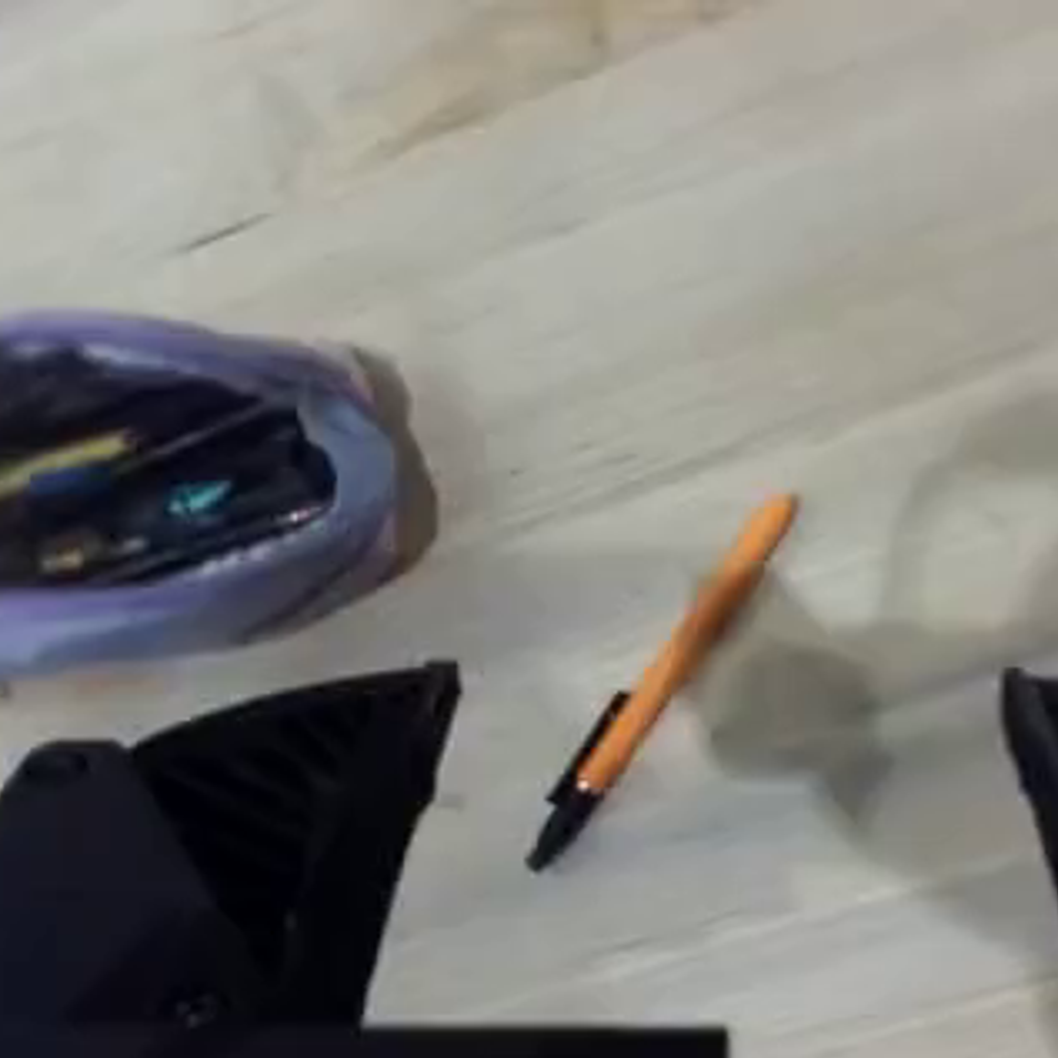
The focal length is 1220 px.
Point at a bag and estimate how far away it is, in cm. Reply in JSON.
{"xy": [18, 535], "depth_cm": 40.1}
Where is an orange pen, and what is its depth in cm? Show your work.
Position in the image: (635, 712)
Opposite edges: (528, 861), (789, 494)
Size in the image = sqrt((789 - 528)^2 + (861 - 494)^2) = 450 px
True size: about 14.9 cm
Distance = focal length * true size / size in the image = 1220 * 14.9 / 450 = 40.4 cm
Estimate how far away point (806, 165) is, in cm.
39.2
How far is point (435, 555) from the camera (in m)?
0.417
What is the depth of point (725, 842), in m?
0.400
